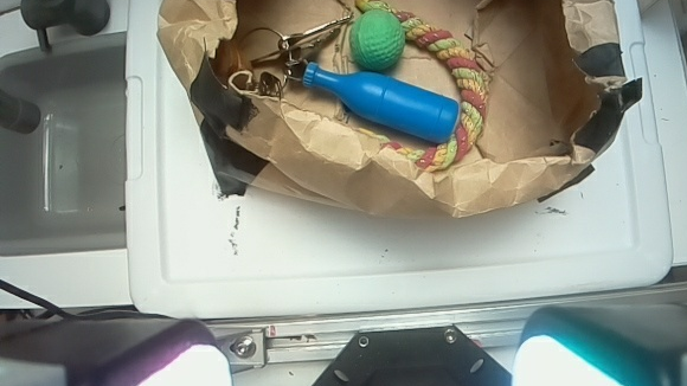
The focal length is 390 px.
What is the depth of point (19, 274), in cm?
29.9
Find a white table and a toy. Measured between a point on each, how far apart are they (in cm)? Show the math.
White table: at (391, 259), depth: about 28.8 cm
Toy: at (384, 101), depth: about 27.0 cm
Offset in the image plane: about 11.2 cm
Depth offset = 28.8 - 27.0 = 1.8 cm
Distance = sqrt(offset in the image plane^2 + depth offset^2) = sqrt(11.2^2 + 1.8^2) = 11.3 cm
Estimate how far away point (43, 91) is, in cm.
31.4
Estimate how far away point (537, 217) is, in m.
0.29
